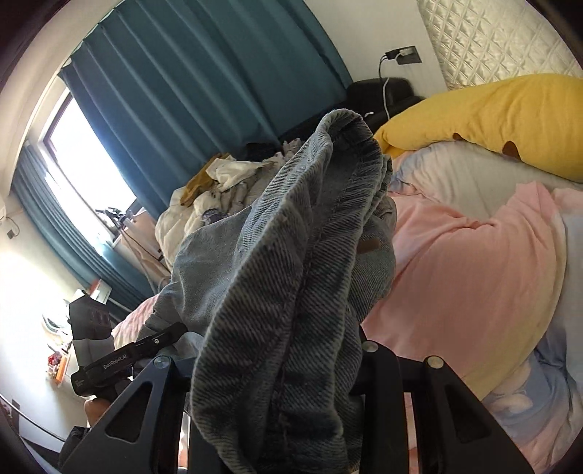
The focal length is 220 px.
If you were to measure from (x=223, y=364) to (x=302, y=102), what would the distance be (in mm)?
1575

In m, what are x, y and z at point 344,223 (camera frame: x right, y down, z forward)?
(0.018, -0.008, 0.080)

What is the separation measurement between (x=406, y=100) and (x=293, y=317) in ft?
3.608

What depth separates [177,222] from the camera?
1.194 meters

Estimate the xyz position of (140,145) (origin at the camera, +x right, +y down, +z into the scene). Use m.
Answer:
(-1.078, -0.688, 1.150)

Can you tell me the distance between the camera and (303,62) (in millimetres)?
1105

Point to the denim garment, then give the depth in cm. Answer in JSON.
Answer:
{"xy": [292, 274], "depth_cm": 6.7}

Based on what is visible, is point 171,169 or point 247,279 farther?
point 171,169

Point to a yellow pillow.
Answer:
[492, 120]

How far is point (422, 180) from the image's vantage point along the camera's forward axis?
0.427 meters

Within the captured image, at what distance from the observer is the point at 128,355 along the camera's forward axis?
151 mm

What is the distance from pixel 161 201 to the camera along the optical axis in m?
1.420

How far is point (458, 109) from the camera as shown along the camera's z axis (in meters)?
0.321

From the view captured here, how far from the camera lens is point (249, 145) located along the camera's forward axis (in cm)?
136.4

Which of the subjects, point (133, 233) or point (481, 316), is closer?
point (481, 316)

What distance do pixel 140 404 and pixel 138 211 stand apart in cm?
189.9

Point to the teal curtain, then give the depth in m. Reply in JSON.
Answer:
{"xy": [200, 91], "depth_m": 1.082}

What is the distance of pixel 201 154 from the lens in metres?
1.329

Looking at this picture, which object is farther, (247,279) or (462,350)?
(462,350)

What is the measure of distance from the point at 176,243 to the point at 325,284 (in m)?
1.298
